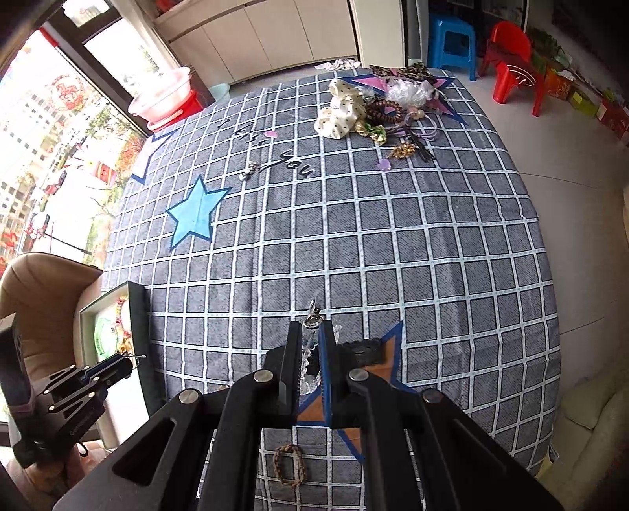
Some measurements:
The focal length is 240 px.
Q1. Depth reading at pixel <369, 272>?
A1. 257 millimeters

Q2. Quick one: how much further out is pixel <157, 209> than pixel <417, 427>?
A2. 318 millimeters

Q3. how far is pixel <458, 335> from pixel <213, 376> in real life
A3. 290 millimeters

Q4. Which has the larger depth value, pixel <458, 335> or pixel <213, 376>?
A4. pixel <213, 376>

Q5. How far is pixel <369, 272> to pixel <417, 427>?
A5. 209 millimeters

